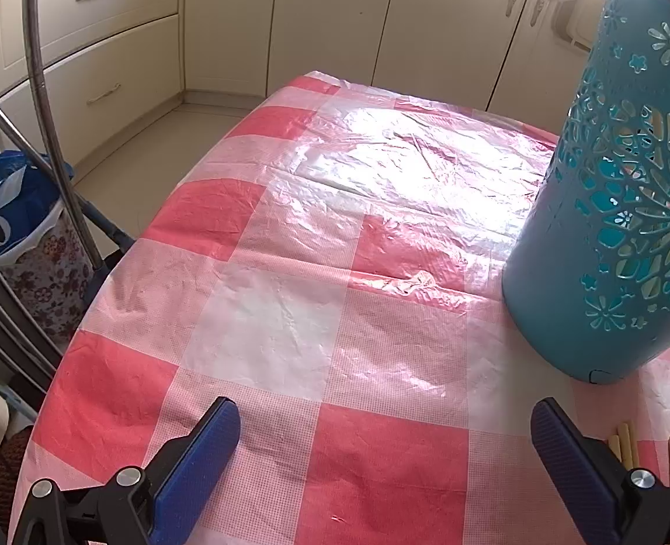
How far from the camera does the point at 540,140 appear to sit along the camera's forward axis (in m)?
0.316

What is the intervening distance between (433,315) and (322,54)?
1.122 metres

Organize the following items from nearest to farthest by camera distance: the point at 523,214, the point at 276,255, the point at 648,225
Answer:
the point at 648,225 → the point at 276,255 → the point at 523,214

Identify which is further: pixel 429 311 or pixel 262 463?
pixel 429 311

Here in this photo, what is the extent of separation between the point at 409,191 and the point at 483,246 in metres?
0.058

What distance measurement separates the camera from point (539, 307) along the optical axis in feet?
0.467

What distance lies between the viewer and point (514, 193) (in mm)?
240

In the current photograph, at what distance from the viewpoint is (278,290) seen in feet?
0.513

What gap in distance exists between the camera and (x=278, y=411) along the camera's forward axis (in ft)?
0.393

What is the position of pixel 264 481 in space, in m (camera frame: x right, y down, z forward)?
(-0.025, 0.067, 0.102)

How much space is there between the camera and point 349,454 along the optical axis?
0.367 ft

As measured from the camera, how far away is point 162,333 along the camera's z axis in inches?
5.30

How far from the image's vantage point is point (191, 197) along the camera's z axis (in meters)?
0.192

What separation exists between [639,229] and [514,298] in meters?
0.080

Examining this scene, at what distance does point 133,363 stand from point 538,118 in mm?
1189

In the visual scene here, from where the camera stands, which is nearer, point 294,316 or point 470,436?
point 470,436

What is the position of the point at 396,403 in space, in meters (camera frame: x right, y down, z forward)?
(0.022, 0.049, 0.127)

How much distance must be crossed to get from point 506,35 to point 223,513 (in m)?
1.148

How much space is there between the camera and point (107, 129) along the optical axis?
0.930 metres

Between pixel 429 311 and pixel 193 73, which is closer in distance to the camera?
pixel 429 311

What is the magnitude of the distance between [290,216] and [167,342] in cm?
9.2

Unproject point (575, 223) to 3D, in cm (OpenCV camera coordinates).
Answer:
(8.9, -2.1, 11.3)

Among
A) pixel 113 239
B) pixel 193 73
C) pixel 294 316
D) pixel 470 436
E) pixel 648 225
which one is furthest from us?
pixel 193 73
